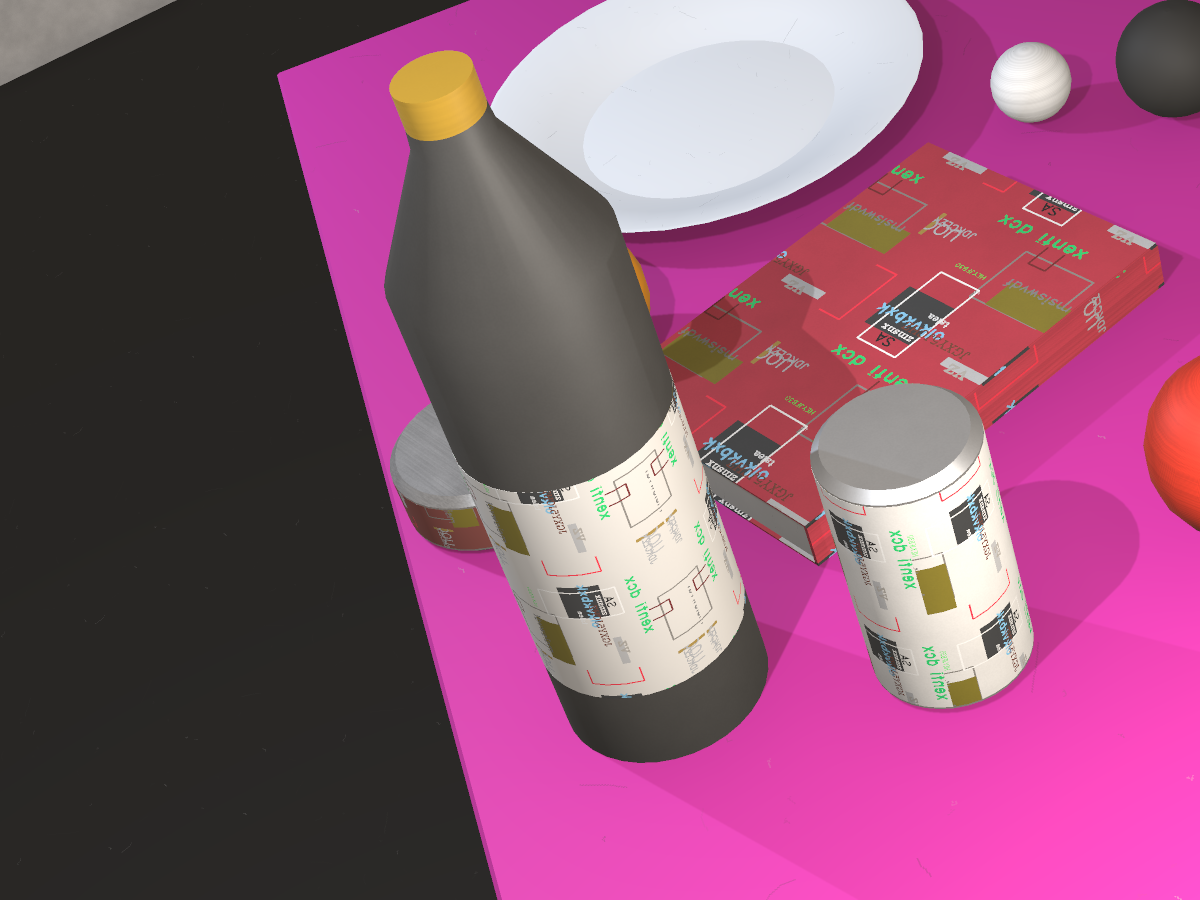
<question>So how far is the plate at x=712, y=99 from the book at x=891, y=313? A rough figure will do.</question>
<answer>around 25cm</answer>
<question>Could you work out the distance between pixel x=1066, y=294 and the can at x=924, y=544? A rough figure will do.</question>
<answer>around 24cm</answer>
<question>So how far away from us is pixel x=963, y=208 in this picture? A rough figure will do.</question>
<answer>around 120cm</answer>
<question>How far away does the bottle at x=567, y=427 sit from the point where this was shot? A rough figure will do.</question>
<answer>around 91cm</answer>
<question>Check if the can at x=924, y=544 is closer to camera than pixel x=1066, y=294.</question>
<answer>yes</answer>
